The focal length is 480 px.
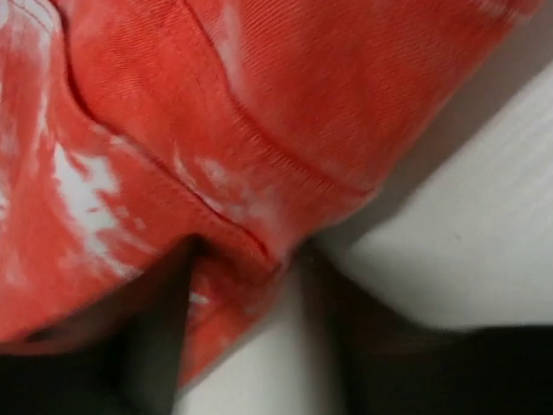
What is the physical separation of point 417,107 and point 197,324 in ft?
0.32

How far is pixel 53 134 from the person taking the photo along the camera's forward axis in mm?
146

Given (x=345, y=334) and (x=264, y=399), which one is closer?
(x=345, y=334)

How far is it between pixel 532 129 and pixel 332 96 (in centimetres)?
5.5

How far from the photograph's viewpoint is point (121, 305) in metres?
0.09

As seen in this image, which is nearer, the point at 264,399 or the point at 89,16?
the point at 89,16

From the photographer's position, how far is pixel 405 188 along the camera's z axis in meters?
0.14

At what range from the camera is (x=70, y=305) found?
163mm

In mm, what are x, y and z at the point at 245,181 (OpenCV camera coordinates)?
(-7, -6, 112)

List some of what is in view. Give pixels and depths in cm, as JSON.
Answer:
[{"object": "fabric", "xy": [237, 68], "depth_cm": 10.2}]

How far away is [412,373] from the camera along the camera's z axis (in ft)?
0.14

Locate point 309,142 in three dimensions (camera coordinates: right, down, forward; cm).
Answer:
(0.7, -1.3, 9.9)

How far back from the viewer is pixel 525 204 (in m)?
0.12

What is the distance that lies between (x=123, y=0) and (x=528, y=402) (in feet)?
0.44

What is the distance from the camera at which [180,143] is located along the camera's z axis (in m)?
0.12

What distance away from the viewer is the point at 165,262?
11.7 cm

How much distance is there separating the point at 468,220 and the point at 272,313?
0.08 meters

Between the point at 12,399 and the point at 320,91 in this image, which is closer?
the point at 12,399
